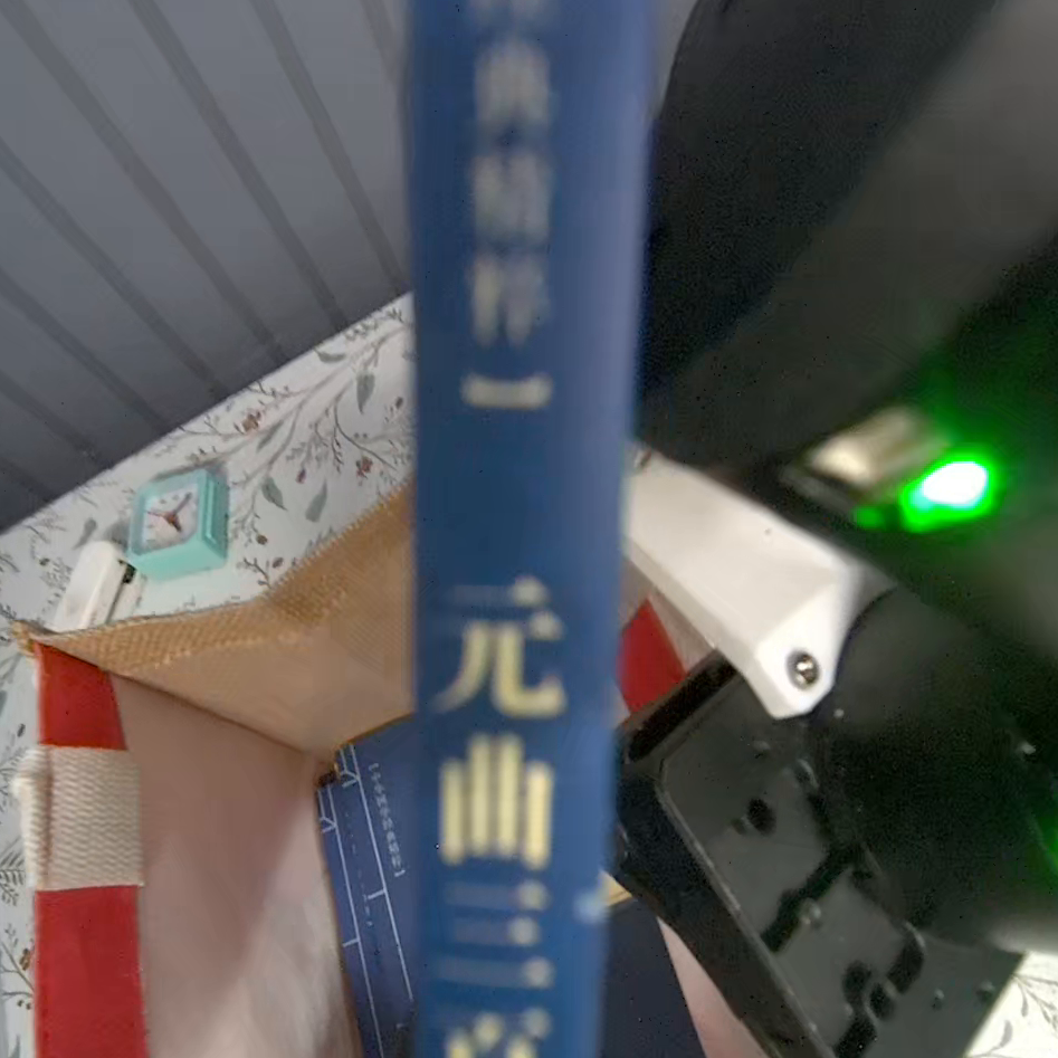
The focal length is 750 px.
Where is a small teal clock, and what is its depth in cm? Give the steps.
Position in the image: (181, 507)
Edges: (177, 474), (177, 577)
Size in pixels = 577 - 474 = 103 px
Actual size ≈ 7.0 cm
Depth = focal length * actual size / size in pixels = 750 * 7.0 / 103 = 51.0 cm
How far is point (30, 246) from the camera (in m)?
0.467
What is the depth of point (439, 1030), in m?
0.049
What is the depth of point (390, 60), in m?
0.465
